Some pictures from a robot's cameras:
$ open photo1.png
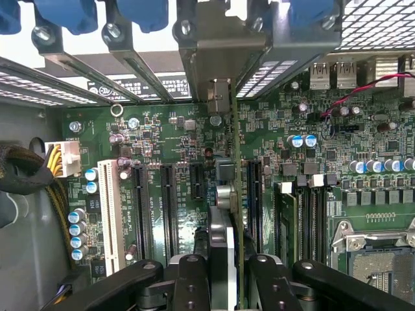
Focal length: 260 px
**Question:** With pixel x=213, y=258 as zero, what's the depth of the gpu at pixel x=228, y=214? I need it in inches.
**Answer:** approx. 0.9 in

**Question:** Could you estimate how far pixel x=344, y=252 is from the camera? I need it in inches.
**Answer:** approx. 7.5 in

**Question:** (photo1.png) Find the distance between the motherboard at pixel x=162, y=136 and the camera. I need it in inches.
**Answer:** approx. 7.2 in

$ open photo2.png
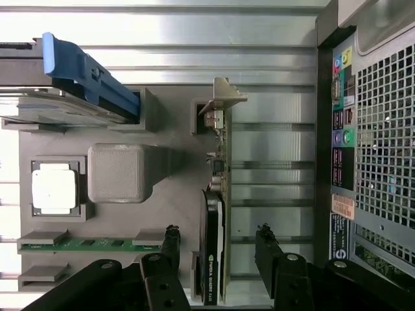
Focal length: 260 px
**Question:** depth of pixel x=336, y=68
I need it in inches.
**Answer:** approx. 9.4 in

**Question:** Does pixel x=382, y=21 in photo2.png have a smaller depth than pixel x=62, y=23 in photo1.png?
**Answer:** no

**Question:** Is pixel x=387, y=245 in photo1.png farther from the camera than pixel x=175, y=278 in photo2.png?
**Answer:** yes

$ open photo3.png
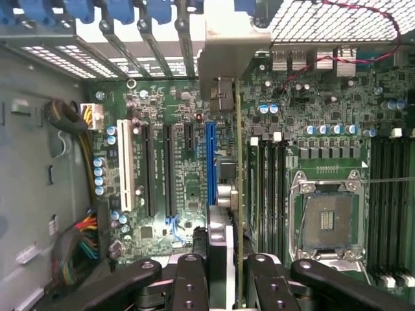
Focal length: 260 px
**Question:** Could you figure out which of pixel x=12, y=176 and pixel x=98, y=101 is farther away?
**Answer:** pixel x=98, y=101

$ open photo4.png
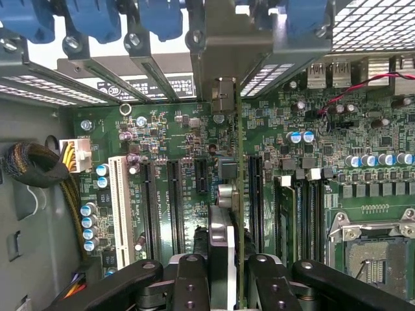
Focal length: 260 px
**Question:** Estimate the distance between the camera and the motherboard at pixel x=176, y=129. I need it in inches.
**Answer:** approx. 7.6 in

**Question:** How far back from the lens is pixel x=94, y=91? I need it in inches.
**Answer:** approx. 5.6 in

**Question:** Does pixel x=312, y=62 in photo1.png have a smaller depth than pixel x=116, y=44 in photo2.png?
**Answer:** yes

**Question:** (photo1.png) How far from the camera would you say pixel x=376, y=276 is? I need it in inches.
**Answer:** approx. 7.5 in

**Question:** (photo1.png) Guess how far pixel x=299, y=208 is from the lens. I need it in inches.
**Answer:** approx. 7.3 in

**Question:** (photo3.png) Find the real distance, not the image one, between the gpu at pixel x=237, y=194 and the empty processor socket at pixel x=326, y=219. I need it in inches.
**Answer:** approx. 6.8 in

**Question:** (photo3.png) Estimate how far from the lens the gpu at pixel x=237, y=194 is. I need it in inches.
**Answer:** approx. 5.0 in

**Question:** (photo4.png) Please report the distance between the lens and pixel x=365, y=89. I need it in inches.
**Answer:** approx. 7.0 in

